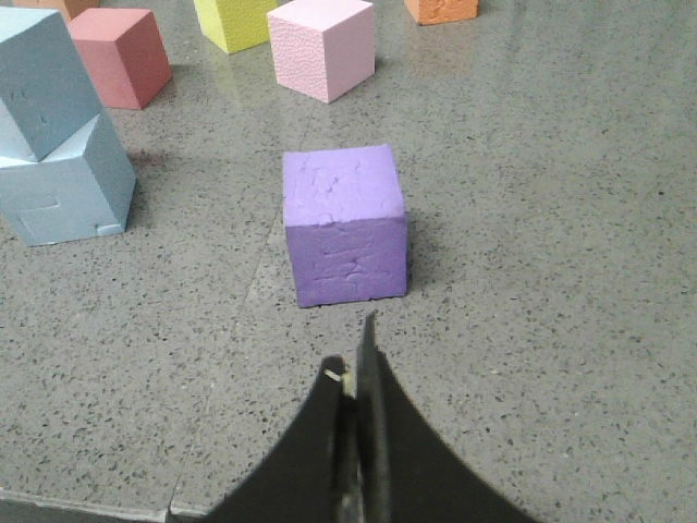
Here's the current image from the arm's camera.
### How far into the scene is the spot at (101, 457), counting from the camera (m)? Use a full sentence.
From the viewpoint of this photo, the spot at (101, 457) is 0.238 meters away.

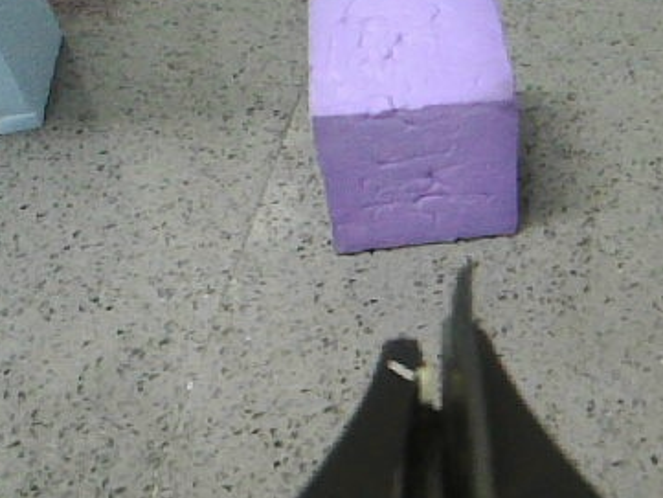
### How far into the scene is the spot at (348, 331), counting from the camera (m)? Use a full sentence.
From the viewpoint of this photo, the spot at (348, 331) is 0.272 meters away.

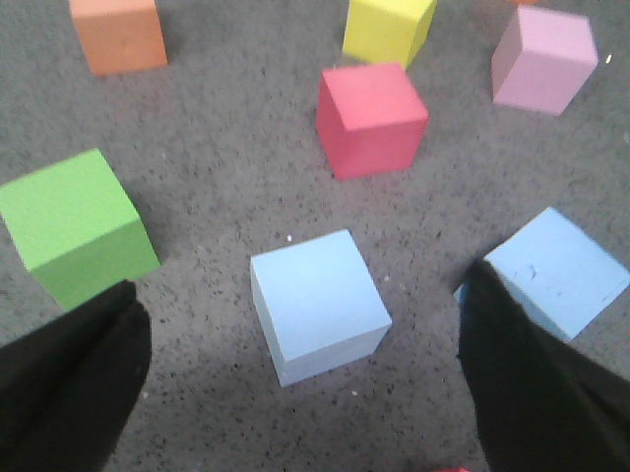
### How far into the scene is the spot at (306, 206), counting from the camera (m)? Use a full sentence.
From the viewpoint of this photo, the spot at (306, 206) is 0.350 meters away.

